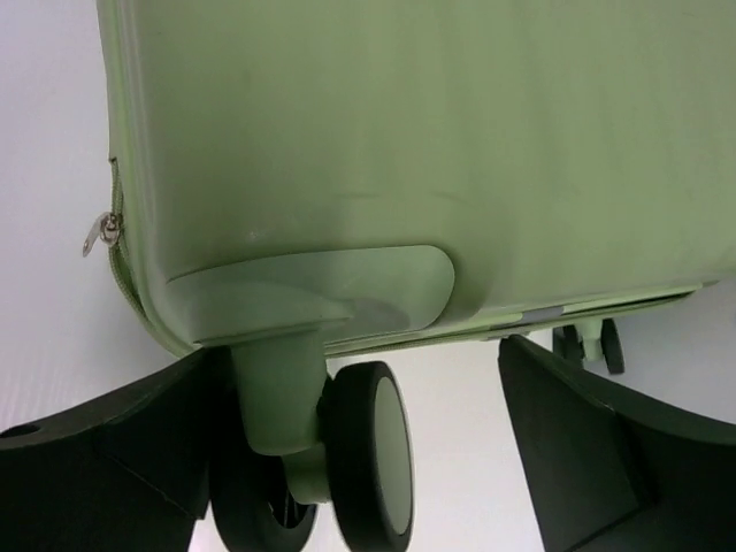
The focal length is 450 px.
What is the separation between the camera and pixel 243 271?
10.8 cm

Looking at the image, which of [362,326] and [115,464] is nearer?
[115,464]

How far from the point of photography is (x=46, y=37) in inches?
12.13

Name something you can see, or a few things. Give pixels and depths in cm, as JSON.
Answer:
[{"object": "black-and-green wheel", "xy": [374, 460], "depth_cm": 10.7}, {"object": "shell", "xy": [403, 127], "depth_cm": 11.9}]

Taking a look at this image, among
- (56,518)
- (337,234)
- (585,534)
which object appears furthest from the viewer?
(337,234)

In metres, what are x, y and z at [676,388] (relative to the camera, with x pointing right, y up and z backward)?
(0.263, -0.094, -0.393)

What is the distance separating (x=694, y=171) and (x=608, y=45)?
5.5cm

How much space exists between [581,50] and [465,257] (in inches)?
3.37

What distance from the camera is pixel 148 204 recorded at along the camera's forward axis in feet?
0.355

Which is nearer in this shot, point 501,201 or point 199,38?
point 199,38

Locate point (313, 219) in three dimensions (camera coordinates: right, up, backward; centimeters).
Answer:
(-1.5, 1.5, -11.0)

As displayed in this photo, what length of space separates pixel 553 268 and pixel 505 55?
66 millimetres

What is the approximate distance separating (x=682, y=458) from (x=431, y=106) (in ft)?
0.324

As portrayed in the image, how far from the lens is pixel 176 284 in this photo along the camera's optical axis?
0.355 ft

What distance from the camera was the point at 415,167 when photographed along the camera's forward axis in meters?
0.120

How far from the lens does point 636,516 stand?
0.072 m

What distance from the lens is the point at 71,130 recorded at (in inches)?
11.87

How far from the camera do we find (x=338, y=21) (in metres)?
0.114
